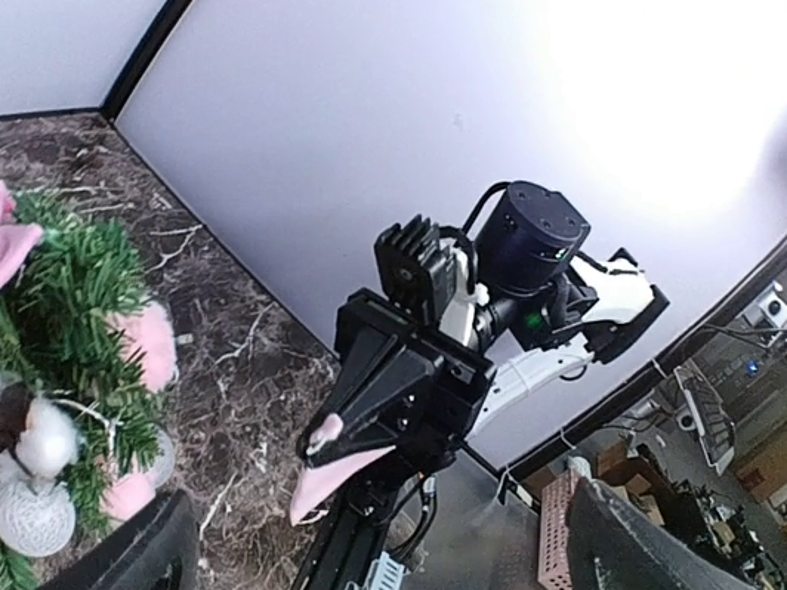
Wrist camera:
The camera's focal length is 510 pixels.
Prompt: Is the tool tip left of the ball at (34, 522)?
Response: No

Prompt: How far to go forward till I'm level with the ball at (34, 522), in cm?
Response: About 6 cm

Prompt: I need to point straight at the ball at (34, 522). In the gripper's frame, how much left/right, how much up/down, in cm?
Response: 18 cm left, 12 cm down

